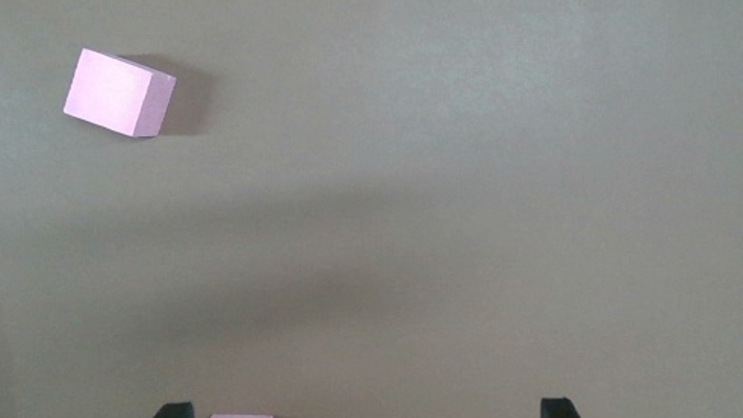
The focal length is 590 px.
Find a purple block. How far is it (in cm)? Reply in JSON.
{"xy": [121, 94], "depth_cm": 50.0}
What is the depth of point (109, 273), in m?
0.580
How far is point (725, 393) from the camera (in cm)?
60.6
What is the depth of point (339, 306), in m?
0.589
